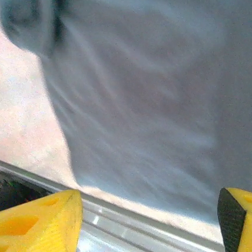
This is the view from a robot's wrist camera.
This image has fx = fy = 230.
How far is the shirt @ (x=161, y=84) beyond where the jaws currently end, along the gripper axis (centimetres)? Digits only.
10.3

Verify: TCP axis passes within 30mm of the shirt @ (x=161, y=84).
yes

